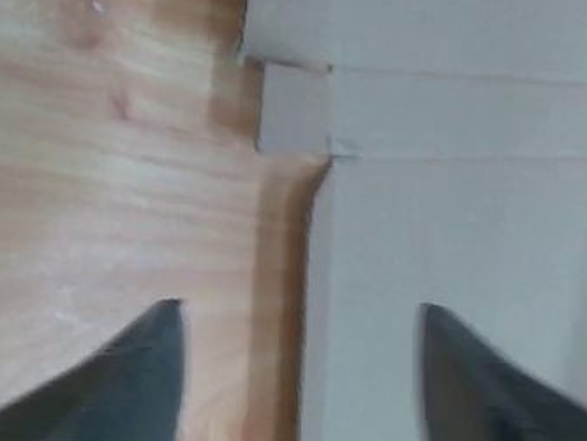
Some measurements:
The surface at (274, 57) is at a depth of 23.2 centimetres.
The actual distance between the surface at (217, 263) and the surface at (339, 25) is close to 8.4 centimetres.
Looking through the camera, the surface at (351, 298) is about 26.9 centimetres away.
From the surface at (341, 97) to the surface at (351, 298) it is 7.1 centimetres.
